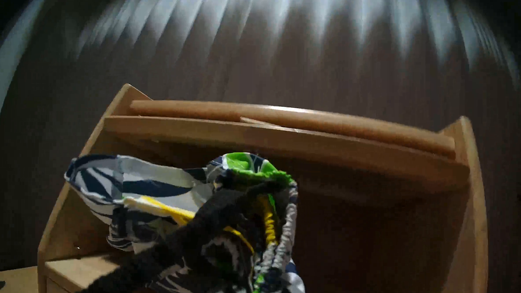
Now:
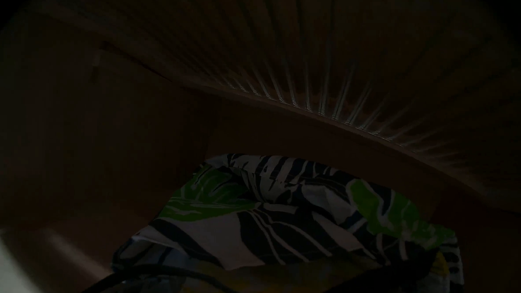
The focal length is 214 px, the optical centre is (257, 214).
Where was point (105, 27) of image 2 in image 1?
[154, 149]
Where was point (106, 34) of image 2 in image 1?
[153, 151]
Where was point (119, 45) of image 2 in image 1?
[159, 156]
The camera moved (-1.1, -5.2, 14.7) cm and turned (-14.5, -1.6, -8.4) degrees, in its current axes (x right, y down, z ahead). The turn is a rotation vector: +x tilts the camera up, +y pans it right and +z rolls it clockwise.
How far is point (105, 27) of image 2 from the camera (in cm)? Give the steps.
Match in image 1: (154, 149)
Lens distortion: too large to triangulate
Depth by eye ≈ 11.4 cm
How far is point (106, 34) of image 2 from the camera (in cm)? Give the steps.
Match in image 1: (153, 151)
Lens distortion: too large to triangulate
Depth by eye ≈ 12.3 cm
